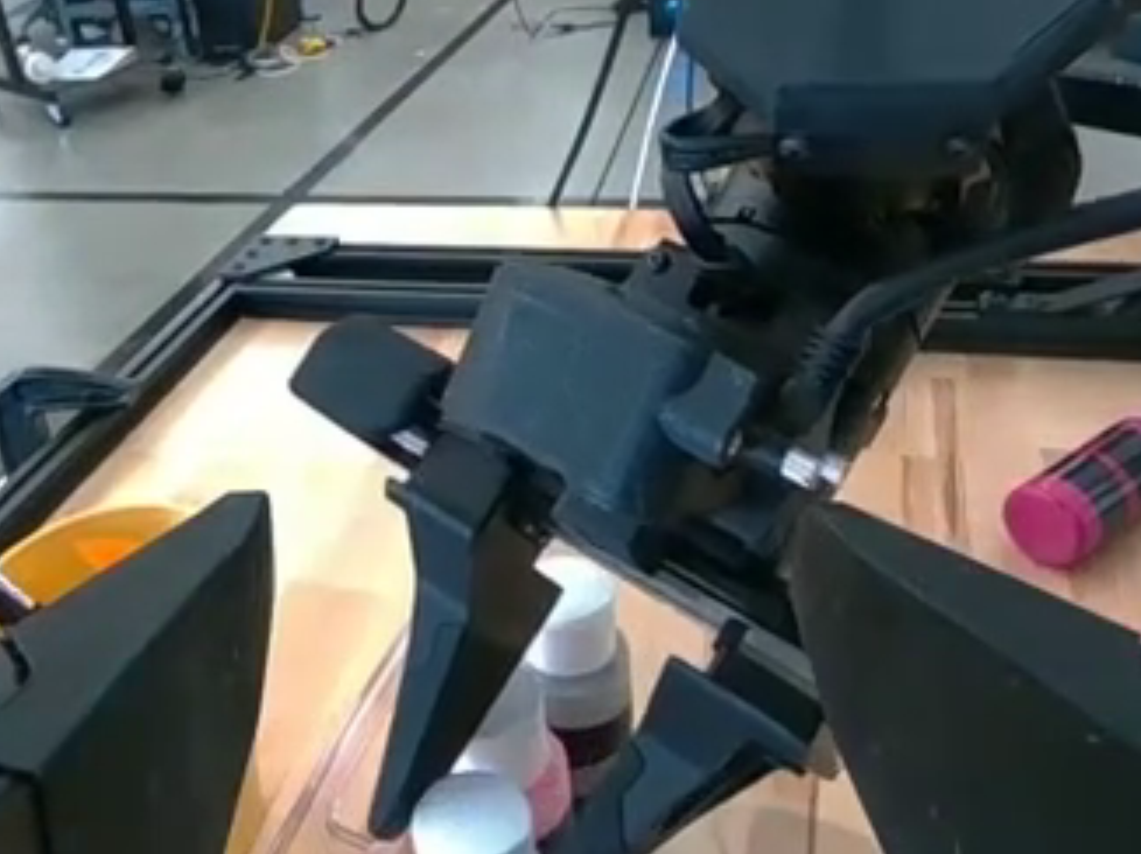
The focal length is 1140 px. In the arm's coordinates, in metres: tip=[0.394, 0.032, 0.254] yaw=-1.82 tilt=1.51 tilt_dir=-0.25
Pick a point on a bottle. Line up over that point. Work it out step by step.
Bottle: pixel (1118, 474)
Where the gripper would land: below the picture
Error right in the picture ≈ 0.244 m
Error up in the picture ≈ 0.290 m
Picture right, in the arm's axes = (cos(yaw), sin(yaw)) = (cos(-1.82), sin(-1.82)) = (-0.247, -0.969)
Picture up, in the arm's axes = (-sin(yaw), cos(yaw)) = (0.969, -0.247)
Move = error right × picture right + error up × picture up = 0.244 × (-0.247, -0.969) + 0.290 × (0.969, -0.247) = (0.221, -0.308) m
Goal = tip + move = (0.394, 0.032) + (0.221, -0.308) = (0.615, -0.276) m
Length of the move = √(0.221² + (-0.308)²) = 0.379 m
Lined up before moving (within 0.02 m)? 0.379 ≥ 0.02, so no
